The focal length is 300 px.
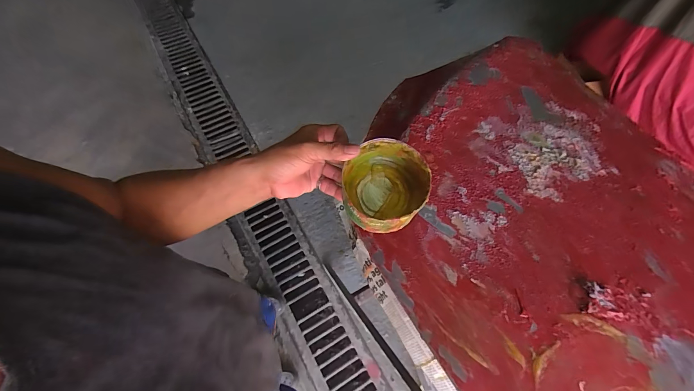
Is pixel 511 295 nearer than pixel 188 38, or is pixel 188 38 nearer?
pixel 511 295

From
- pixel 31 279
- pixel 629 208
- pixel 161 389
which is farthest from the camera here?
pixel 629 208

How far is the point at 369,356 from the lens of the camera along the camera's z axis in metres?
1.255

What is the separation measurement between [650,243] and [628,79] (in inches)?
71.78

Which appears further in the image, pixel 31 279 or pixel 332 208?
pixel 332 208

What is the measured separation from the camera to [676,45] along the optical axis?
1504 mm

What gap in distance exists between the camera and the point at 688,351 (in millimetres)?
399

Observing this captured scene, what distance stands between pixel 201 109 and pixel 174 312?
1896 mm

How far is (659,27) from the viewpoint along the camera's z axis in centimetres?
152.5

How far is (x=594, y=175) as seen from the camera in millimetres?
563

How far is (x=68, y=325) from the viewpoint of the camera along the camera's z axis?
0.594 feet

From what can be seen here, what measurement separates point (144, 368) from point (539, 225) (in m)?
0.538

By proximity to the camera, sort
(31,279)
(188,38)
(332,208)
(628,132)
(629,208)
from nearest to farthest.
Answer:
(31,279)
(629,208)
(628,132)
(332,208)
(188,38)

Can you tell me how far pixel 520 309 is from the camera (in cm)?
41.8

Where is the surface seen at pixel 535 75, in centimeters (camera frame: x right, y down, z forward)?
(46.4, -29.5, 73.1)

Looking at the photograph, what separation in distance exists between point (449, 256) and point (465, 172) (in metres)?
0.168

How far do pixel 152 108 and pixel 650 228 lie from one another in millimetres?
2323

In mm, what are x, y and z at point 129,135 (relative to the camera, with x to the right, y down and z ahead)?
(-1411, -392, 1928)

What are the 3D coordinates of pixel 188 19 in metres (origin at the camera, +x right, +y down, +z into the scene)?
(-1.237, -1.374, 2.321)

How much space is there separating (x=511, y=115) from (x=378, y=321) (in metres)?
1.016

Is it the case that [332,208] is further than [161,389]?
Yes

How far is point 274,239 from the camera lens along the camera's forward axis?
1498 mm

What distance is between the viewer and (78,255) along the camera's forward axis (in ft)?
0.683
